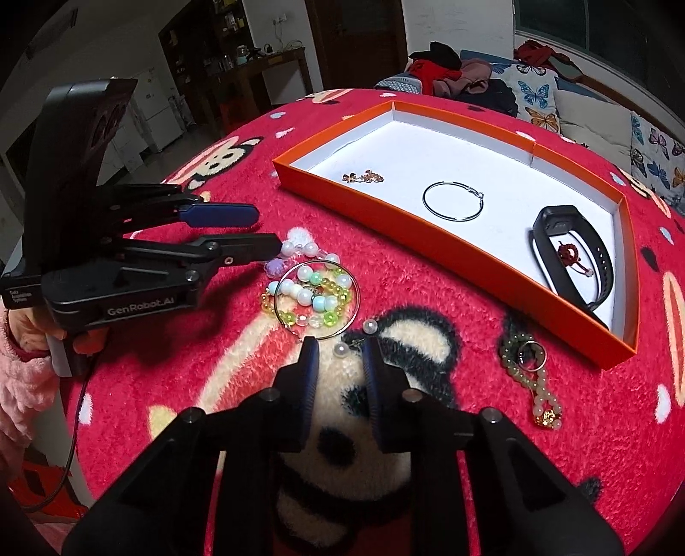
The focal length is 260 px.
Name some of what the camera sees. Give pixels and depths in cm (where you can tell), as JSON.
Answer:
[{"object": "metal bangle", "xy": [317, 295]}, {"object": "ring", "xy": [531, 364]}, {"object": "pearl bead", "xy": [341, 350], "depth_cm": 13.2}, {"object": "orange tray", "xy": [471, 244]}, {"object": "small gold chain", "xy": [363, 176]}, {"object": "silver hoop", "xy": [453, 201]}]

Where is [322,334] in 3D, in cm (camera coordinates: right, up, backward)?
(-1.1, -3.0, -13.9)

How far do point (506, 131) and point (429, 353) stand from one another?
246 mm

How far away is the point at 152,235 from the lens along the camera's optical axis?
236mm

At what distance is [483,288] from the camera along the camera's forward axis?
5.43 inches

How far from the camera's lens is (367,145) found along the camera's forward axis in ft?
0.846

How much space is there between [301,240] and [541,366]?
17.4 cm

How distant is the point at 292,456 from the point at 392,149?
0.891 ft

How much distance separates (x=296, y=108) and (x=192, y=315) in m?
0.424

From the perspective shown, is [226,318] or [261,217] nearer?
[226,318]

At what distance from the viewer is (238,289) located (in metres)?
0.167

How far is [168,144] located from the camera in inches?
121.39

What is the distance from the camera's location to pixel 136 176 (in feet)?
8.788

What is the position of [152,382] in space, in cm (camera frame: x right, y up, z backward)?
(-12.9, -7.0, -13.2)

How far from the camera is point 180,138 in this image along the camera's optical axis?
10.470 ft

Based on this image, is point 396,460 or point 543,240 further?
point 543,240

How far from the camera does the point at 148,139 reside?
2.854m

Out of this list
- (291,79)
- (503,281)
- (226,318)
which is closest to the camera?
(503,281)
